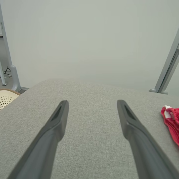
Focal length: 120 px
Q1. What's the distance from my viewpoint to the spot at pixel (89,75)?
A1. Its depth is about 80.7 centimetres.

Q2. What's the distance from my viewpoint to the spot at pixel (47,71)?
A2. Its depth is about 85.9 centimetres.

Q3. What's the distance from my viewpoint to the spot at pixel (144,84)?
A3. Its depth is about 75.5 centimetres.

